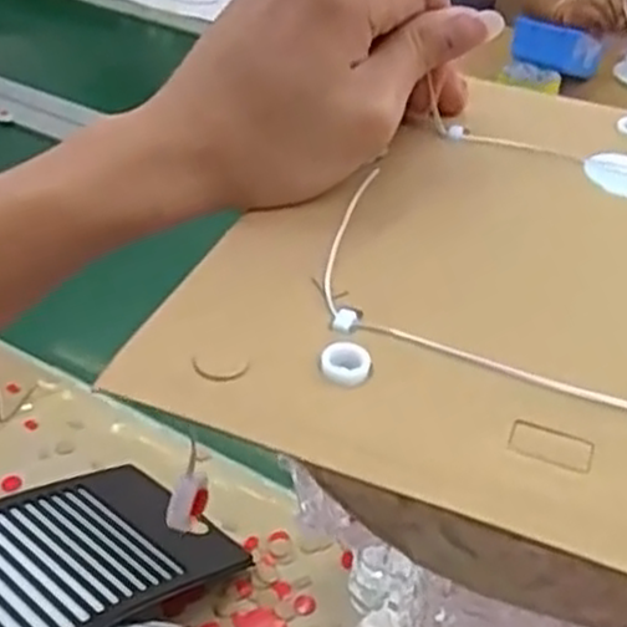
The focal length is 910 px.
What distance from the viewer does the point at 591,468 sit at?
0.216 metres

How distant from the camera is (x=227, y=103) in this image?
0.275m

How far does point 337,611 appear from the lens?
1.865 ft

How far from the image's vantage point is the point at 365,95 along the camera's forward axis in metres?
0.277

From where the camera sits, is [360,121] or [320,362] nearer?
[320,362]

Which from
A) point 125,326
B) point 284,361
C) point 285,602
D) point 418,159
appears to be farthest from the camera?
point 125,326

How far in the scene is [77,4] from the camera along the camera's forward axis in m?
1.642

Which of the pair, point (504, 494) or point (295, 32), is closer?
point (504, 494)

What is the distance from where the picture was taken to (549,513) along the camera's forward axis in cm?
20.5

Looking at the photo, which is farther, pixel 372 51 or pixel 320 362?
pixel 372 51

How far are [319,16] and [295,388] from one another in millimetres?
114

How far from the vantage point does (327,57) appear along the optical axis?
0.895 ft

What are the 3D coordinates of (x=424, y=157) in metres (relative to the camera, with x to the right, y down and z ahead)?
(0.040, -0.055, 0.320)

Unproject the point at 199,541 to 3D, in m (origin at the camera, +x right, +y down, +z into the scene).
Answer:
(-0.074, 0.150, 0.606)

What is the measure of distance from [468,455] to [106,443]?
1.667 feet

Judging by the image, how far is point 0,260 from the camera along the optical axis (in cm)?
27.8

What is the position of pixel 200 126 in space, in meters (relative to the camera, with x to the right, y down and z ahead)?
(-0.034, -0.057, 0.277)

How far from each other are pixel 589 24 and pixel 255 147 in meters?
1.275

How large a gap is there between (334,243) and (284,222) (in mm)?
21

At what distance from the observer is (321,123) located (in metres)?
0.277

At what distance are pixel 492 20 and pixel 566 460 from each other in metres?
0.158

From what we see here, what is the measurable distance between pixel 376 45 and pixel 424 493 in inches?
5.99

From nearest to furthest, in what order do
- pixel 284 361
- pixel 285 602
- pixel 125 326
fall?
pixel 284 361, pixel 285 602, pixel 125 326
